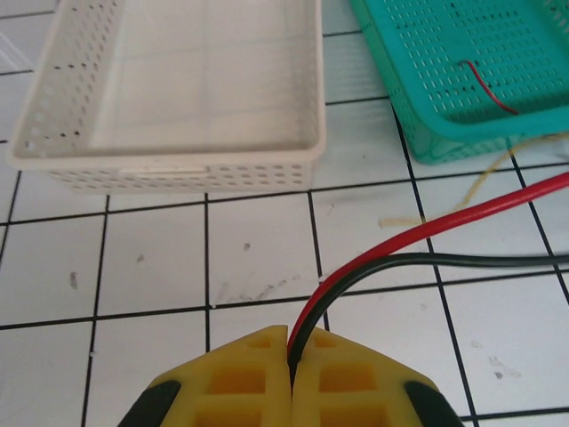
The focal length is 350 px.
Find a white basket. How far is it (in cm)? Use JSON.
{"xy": [164, 95], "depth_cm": 38.9}
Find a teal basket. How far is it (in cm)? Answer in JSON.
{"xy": [421, 40], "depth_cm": 39.5}
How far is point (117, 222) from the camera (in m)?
0.337
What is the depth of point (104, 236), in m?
0.333
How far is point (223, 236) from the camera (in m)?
0.325
